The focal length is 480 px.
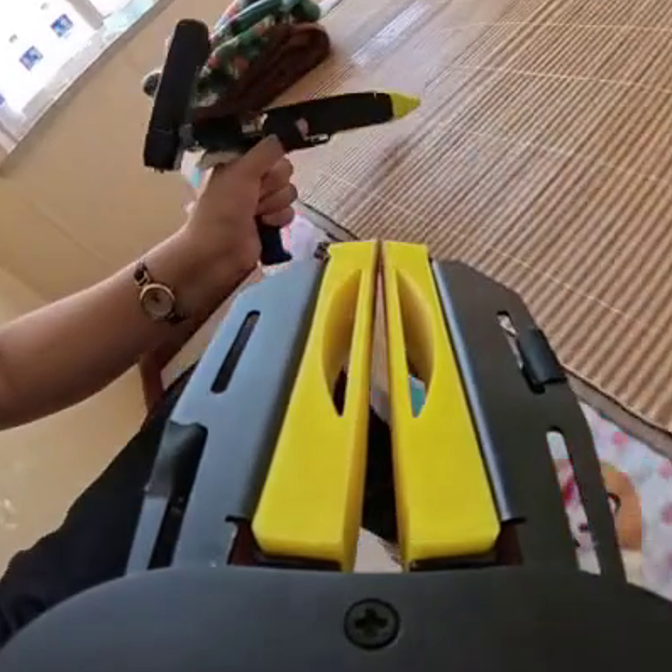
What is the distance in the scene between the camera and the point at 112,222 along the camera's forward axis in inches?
61.27

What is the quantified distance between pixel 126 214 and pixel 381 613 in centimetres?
174.4

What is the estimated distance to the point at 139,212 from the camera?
1.577m

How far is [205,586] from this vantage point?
54 mm

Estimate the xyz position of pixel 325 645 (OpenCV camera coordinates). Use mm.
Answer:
(-2, 35, 48)

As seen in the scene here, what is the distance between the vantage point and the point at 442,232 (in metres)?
0.333

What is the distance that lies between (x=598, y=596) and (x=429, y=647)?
0.070ft

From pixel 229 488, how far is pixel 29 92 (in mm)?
1831

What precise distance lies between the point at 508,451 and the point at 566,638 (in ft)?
0.102

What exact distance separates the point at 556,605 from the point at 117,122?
5.608 feet

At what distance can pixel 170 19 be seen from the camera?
1.296 meters

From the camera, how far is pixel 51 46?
4.212ft

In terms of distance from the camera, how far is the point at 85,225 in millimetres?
1524

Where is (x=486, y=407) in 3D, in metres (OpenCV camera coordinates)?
(0.025, 0.012, 0.077)

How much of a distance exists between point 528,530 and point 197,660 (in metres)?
0.046

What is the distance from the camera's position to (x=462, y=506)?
0.219 ft

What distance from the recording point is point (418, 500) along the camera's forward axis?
0.068m

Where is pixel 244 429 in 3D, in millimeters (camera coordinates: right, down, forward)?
(-15, 15, 78)
